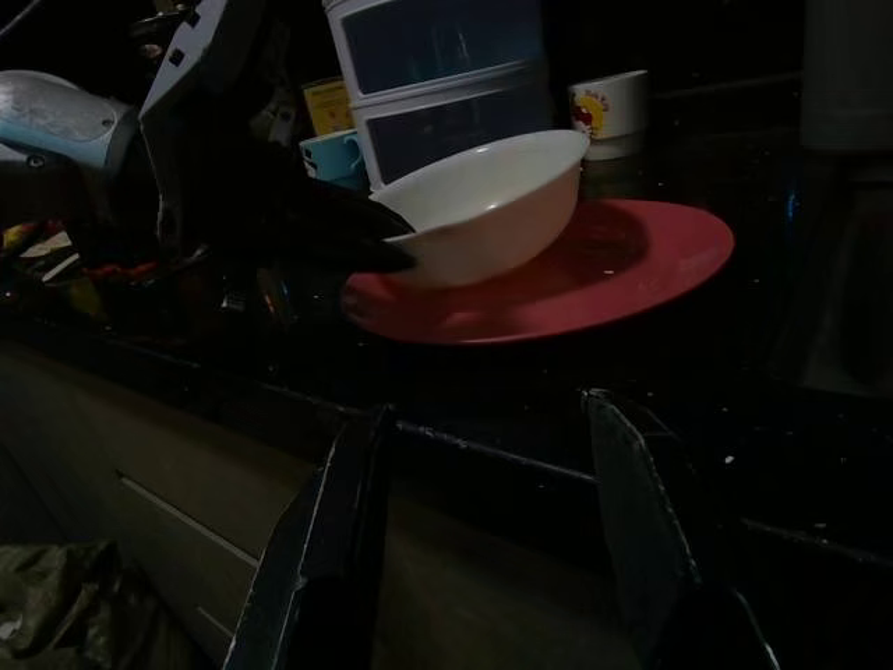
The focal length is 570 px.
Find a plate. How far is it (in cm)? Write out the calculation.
Pixel: (624, 257)
Edges: (375, 332), (723, 223)
Size in pixels = √((723 - 375)² + (332 - 223)²) = 365 px
Actual size ≈ 18.1 cm
Distance from the camera = focal length × actual size / size in pixels = 570 × 18.1 / 365 = 28.3 cm
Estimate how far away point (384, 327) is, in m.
0.267
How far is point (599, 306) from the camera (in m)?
0.251
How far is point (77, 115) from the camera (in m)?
0.235
